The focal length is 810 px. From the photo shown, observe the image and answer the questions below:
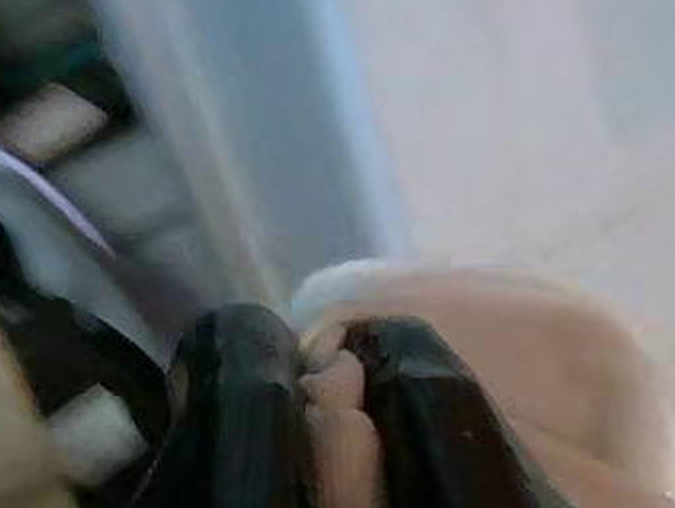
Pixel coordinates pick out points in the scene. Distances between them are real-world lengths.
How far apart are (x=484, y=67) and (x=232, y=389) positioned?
332 mm

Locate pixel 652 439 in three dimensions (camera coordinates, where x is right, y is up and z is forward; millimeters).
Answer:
(40, -24, 107)

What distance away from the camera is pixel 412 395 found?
0.247ft

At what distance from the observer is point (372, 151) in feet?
1.21

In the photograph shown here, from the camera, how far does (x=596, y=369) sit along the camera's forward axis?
112 mm

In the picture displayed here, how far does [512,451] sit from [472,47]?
1.068ft

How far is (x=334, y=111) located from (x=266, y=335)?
285 mm

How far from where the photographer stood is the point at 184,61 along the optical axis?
421 millimetres

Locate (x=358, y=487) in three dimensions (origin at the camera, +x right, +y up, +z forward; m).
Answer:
(0.002, -0.021, 0.072)

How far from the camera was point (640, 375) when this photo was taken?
11.2 cm

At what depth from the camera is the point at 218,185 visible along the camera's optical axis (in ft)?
1.59

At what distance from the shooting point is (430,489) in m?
0.07

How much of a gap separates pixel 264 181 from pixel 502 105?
130 millimetres

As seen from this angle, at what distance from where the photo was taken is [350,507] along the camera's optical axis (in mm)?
71

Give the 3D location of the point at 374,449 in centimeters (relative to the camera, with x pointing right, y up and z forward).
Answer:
(0.3, -1.8, 7.6)

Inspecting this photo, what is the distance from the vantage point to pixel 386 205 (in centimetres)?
38.2
